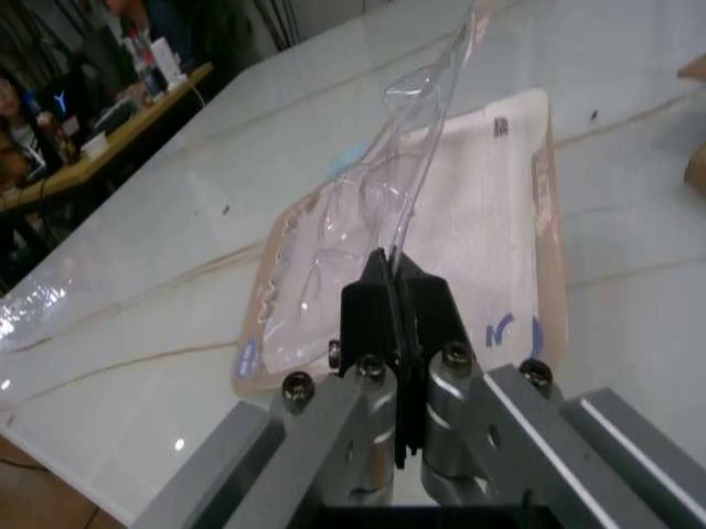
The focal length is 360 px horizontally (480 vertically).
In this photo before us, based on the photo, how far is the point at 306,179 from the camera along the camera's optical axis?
38.1 cm

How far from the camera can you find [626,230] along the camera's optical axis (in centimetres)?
18.2

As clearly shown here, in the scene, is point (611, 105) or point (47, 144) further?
point (47, 144)

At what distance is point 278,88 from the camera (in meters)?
0.702

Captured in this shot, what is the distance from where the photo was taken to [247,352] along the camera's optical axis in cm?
23.5

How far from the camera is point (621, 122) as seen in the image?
0.762ft

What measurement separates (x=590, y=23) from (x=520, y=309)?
0.952 feet

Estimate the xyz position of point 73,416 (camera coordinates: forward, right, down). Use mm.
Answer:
(293, -226, 91)

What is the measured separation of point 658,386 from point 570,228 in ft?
0.260

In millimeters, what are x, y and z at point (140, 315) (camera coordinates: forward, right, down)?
(353, -205, 35)

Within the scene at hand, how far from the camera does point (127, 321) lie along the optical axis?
355 mm

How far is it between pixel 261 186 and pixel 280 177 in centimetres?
2.6

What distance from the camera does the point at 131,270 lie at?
1.430 feet

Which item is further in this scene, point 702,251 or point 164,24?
point 164,24

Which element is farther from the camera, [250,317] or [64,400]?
[64,400]

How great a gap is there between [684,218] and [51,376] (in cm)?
50.3

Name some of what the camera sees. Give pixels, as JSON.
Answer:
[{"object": "clear packet", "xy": [388, 190]}]

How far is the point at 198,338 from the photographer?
284mm
